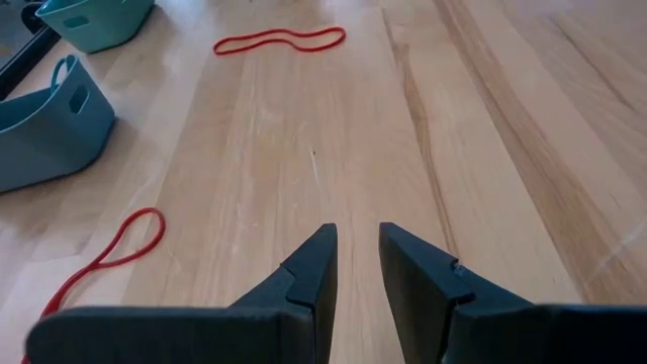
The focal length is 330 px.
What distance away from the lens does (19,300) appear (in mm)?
210

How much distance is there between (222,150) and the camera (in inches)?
9.86

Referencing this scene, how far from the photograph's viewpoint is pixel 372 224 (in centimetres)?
18.0

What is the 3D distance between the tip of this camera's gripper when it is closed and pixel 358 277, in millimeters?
62

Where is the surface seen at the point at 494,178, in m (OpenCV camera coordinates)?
(0.092, -0.004, 0.179)

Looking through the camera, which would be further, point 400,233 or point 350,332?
point 350,332

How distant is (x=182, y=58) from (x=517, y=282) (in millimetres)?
378

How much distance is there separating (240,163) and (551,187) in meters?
0.192

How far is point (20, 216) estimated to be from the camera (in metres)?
0.264

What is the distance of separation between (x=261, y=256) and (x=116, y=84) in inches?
12.24

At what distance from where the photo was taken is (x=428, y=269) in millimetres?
71

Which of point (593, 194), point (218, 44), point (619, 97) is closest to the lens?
point (593, 194)

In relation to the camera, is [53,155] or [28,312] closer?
[28,312]

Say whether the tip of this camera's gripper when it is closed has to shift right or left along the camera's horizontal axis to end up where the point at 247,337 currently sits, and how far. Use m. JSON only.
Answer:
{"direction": "left", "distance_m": 0.019}

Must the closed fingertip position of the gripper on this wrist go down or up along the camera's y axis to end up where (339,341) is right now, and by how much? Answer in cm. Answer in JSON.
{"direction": "down", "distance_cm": 5.2}

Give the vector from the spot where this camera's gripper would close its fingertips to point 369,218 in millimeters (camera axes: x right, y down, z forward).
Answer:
(14, -1, 73)

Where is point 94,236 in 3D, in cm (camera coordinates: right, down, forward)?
(-16.3, 3.5, 22.9)

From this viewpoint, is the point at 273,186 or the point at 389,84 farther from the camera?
the point at 389,84

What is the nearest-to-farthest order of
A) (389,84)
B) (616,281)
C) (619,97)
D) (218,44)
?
1. (616,281)
2. (619,97)
3. (389,84)
4. (218,44)

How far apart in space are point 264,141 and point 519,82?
18.1cm

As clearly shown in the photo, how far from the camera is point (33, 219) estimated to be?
25.7 centimetres

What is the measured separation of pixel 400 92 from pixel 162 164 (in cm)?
19.2

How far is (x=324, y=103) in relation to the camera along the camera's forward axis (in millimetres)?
253

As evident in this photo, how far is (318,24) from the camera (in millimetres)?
332

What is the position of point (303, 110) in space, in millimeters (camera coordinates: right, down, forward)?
(-17, -58, 254)

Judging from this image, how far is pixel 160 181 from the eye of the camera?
0.809 feet

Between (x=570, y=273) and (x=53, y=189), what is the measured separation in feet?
1.199
